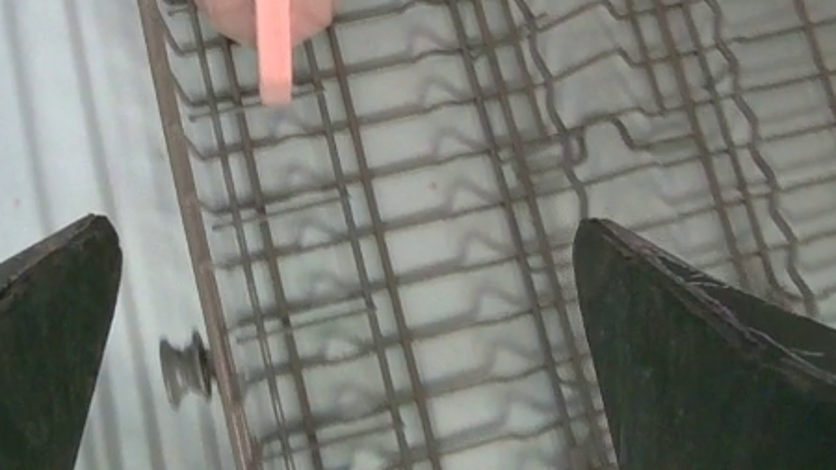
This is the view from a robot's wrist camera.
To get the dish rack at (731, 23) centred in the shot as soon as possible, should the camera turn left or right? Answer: Right
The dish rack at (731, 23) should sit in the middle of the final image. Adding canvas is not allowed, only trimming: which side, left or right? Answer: Left
